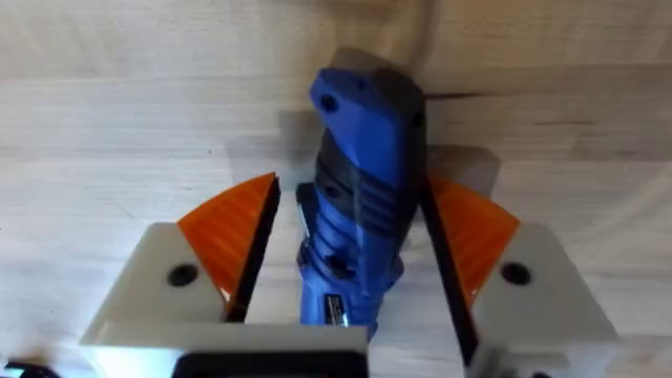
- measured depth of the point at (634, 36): 14 centimeters
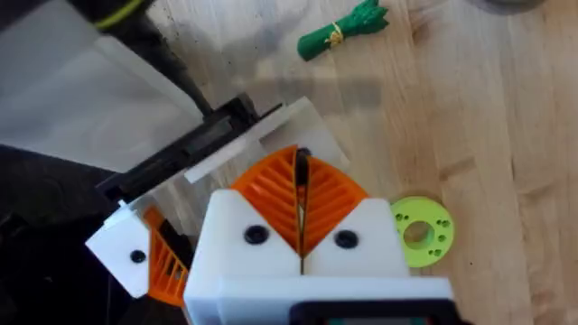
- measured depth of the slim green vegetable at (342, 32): 35 centimeters
